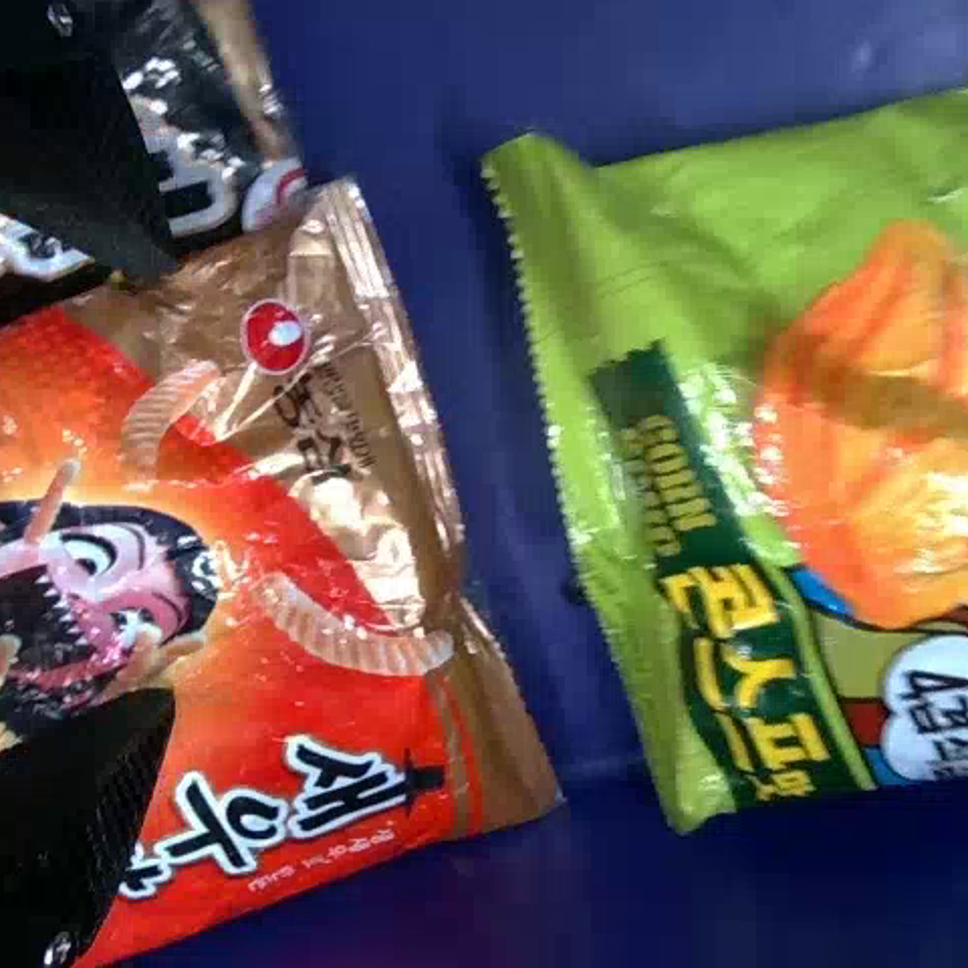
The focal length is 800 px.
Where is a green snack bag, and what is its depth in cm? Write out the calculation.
Position in the image: (664, 444)
Opposite edges: (806, 127), (897, 784)
Size in pixels = sqrt((897 - 806)^2 + (784 - 127)^2) = 663 px
Actual size ≈ 14.3 cm
Depth = focal length * actual size / size in pixels = 800 * 14.3 / 663 = 17.3 cm
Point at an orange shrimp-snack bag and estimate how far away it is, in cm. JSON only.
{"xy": [321, 585], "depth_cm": 17.3}
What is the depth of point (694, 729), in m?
0.183
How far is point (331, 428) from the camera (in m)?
0.165
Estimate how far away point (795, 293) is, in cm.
15.4
